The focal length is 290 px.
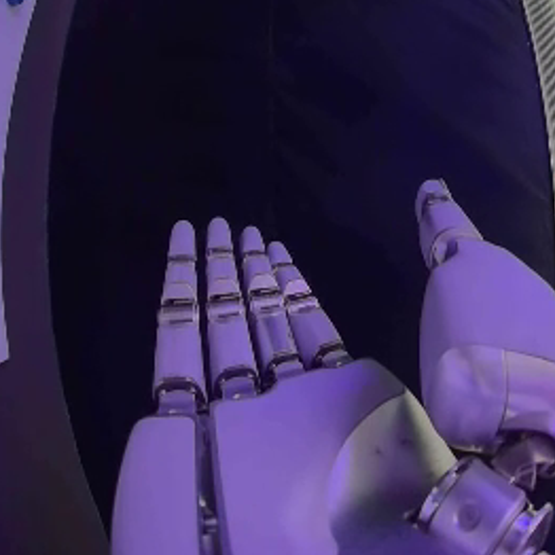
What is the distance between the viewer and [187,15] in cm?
58.2

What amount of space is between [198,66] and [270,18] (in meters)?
0.230

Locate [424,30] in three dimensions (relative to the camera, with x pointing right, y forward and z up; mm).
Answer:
(491, 736, 688)

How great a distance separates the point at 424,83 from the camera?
73.2 centimetres

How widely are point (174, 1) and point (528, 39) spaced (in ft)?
5.684

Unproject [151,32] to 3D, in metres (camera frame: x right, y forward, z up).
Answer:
(-0.336, 0.563, 0.440)

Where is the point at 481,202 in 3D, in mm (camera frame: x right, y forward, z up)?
(667, 758, 177)

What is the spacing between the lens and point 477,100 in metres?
0.807

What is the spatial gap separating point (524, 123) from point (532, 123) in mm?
100

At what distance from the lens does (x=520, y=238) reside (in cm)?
79.6

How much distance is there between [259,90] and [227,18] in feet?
0.730

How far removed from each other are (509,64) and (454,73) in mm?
474

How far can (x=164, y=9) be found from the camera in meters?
0.565

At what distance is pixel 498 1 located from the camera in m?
0.821

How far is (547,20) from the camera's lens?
743 millimetres

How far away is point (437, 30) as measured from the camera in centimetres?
74.8

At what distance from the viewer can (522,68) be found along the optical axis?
0.876 m
